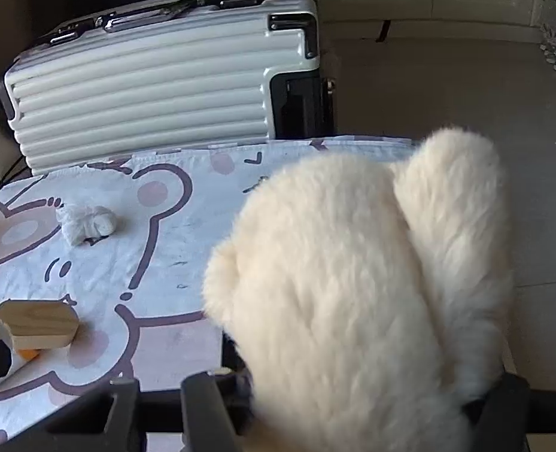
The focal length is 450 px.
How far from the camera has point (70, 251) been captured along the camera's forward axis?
51.9cm

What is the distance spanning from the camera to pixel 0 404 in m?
0.373

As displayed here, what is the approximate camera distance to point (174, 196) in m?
0.560

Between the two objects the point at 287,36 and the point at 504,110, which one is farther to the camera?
the point at 504,110

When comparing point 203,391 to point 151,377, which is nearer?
point 203,391

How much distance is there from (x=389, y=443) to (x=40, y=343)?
16.09 inches

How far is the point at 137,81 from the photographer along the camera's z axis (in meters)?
0.560

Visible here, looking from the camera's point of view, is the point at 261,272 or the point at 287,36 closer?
the point at 261,272

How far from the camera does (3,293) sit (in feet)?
1.598

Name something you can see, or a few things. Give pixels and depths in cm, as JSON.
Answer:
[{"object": "cream plush toy", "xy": [367, 308], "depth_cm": 8.7}]

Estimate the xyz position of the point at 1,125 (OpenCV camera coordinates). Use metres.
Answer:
(-0.470, -0.167, 0.630)

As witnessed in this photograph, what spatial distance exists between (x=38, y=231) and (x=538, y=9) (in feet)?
4.881

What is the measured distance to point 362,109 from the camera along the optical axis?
1.013 m

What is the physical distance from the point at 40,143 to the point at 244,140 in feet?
1.079

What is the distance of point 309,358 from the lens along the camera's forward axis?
0.289ft

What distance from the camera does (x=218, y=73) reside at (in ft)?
1.814

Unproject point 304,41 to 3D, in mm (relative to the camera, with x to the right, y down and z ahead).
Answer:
(27, -229, 521)

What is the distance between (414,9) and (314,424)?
1412 mm
